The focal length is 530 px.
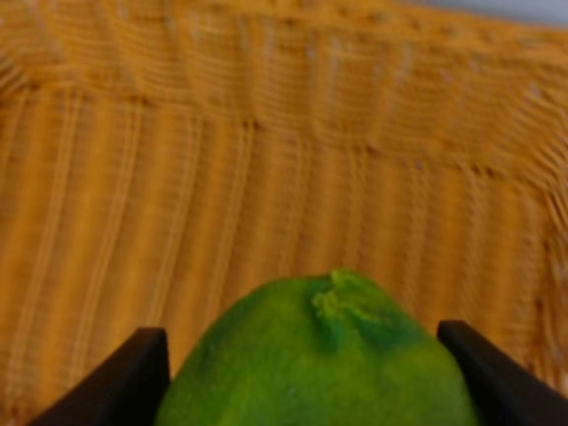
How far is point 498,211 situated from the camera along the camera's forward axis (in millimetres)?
223

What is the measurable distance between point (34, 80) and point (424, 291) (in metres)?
0.185

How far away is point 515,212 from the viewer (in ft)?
0.733

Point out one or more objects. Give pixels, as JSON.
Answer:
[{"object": "citrus", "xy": [323, 351]}]

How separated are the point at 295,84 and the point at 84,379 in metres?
0.135

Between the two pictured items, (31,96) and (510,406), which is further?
(31,96)

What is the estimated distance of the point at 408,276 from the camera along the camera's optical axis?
21.9 cm

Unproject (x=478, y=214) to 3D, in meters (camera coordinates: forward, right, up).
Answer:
(0.223, 0.081, 0.001)

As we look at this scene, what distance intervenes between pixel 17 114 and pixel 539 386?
0.716 ft

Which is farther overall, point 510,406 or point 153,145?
point 153,145

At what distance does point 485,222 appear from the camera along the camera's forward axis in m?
0.222

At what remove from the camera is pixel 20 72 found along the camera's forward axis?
226mm

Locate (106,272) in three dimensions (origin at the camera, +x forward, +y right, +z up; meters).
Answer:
(0.219, -0.072, -0.023)

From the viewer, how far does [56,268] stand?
0.720 ft

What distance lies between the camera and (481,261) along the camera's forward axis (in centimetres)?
22.0

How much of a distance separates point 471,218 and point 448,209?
1.0cm

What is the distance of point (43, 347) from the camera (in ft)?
0.710
